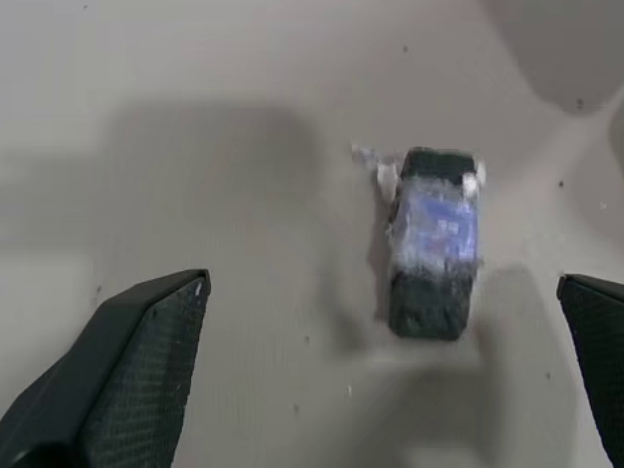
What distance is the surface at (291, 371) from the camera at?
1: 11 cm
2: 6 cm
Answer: 1
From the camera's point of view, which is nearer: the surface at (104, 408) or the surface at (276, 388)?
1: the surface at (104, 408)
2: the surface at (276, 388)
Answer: 1
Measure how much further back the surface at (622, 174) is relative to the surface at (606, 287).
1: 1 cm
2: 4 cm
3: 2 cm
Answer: 2
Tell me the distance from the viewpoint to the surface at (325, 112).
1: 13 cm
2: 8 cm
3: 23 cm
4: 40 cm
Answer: 1
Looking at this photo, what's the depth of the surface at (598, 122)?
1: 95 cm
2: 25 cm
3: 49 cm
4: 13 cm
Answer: 4
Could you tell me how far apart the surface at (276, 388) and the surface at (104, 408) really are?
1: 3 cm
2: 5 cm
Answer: 2
